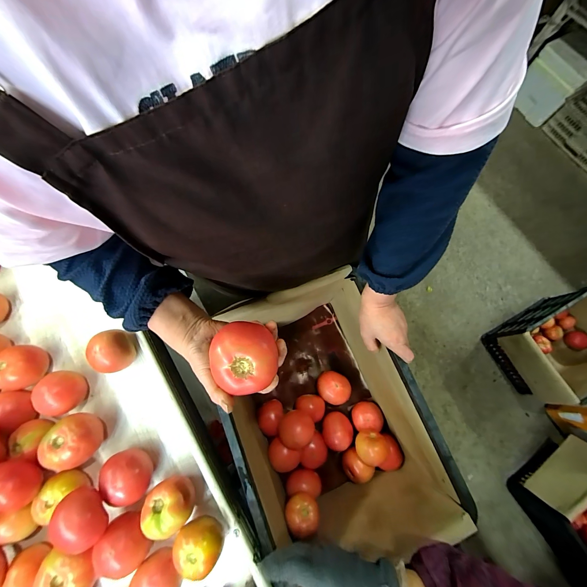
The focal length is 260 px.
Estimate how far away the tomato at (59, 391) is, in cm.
49.4
